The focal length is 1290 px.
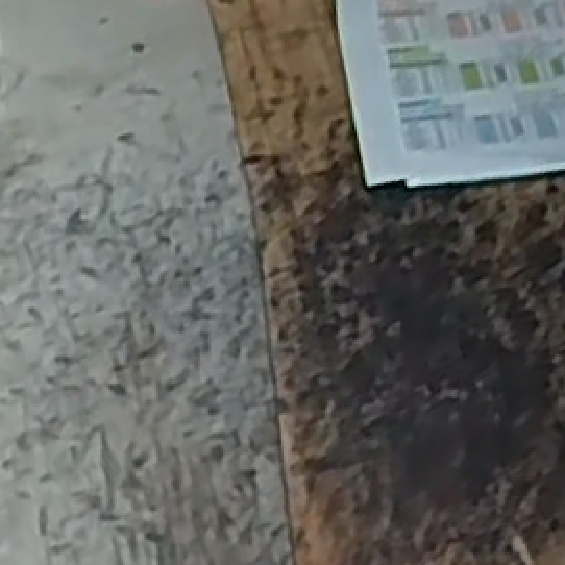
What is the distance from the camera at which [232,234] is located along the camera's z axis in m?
0.873

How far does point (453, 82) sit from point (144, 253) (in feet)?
0.831

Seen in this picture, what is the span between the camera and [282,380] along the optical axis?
79.5 cm

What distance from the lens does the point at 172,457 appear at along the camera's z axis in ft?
2.518

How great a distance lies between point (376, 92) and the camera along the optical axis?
0.928 meters

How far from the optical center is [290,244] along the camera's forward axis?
0.865 m

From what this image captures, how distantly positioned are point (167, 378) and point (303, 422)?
0.092m

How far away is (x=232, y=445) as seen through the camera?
768 mm

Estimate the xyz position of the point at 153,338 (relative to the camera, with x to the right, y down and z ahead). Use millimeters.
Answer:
(-82, 36, 825)

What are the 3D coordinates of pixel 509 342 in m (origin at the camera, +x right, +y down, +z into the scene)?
(0.141, 0.037, 0.795)

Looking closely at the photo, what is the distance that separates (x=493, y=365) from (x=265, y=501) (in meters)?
0.164

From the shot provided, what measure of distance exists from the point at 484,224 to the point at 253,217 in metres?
0.156

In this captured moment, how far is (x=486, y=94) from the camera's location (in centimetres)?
92.3

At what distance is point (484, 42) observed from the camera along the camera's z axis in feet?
3.121

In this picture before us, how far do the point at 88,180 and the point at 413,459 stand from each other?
0.323 m

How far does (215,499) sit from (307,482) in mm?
54

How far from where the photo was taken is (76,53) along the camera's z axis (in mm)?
999

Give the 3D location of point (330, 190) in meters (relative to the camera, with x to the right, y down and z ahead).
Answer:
(0.033, -0.062, 0.888)
